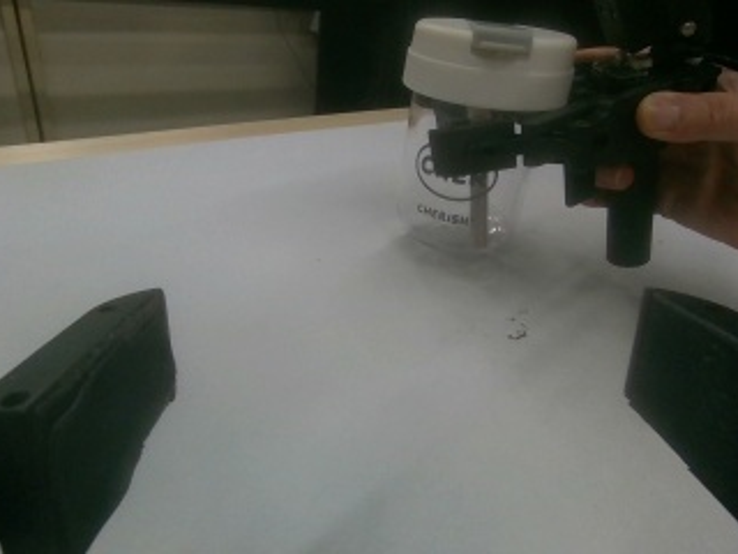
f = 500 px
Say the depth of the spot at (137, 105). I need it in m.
1.416 m
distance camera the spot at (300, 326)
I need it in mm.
234 mm
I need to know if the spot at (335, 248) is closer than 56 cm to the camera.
yes
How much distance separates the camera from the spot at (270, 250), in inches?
11.4 in
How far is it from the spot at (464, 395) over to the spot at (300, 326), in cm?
8.0 cm
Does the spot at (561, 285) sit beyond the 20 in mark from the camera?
no
